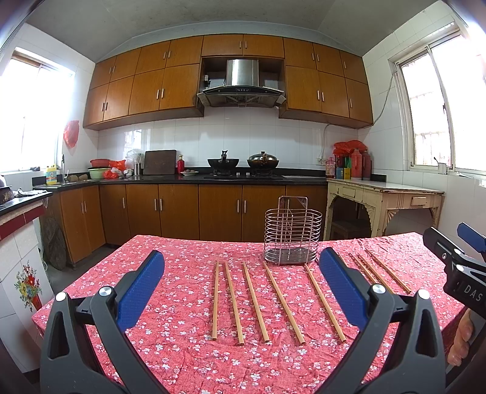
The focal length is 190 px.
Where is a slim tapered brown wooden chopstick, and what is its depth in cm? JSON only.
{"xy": [313, 279], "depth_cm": 37.3}
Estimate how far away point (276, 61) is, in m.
1.66
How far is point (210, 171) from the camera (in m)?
2.12
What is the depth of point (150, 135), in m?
2.05
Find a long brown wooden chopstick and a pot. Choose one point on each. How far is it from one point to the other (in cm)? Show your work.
Long brown wooden chopstick: pixel (228, 274), depth ≈ 40.0 cm
Pot: pixel (262, 160), depth ≈ 174.8 cm
Offset in the image plane ≈ 56.3 cm
Depth offset = 174.8 - 40.0 = 134.8 cm
Total distance = √(offset in the image plane² + depth offset²) = √(56.3² + 134.8²) = 146.1 cm
